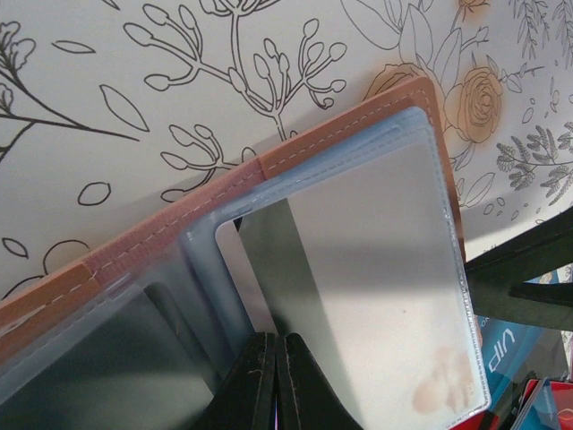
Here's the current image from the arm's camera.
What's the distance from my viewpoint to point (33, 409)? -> about 6.8 cm
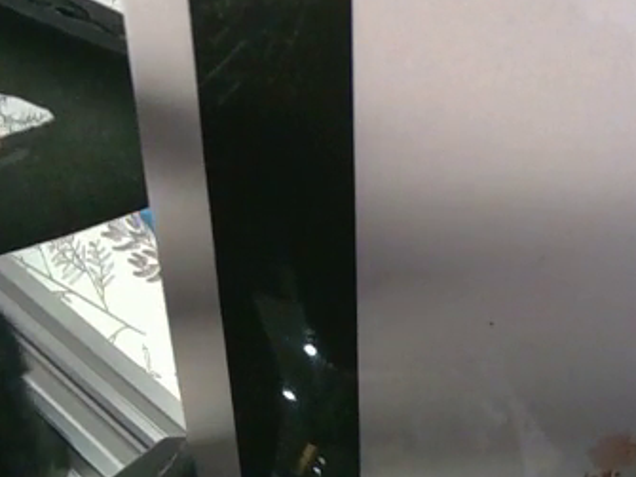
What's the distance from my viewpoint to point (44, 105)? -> about 8.7 cm
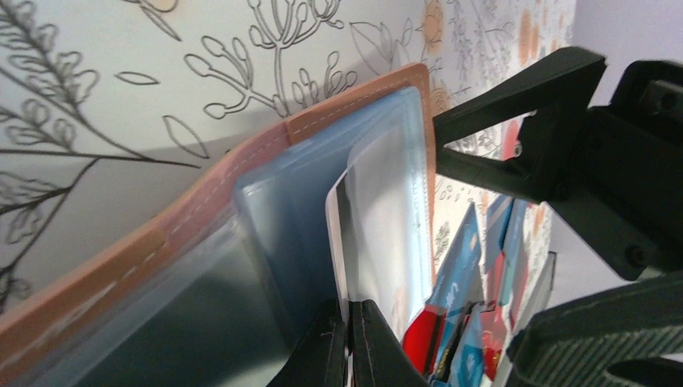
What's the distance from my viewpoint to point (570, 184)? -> about 15.1 cm
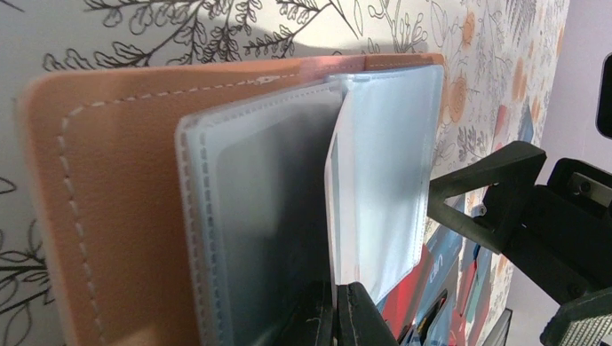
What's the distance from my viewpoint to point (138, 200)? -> about 5.5 cm
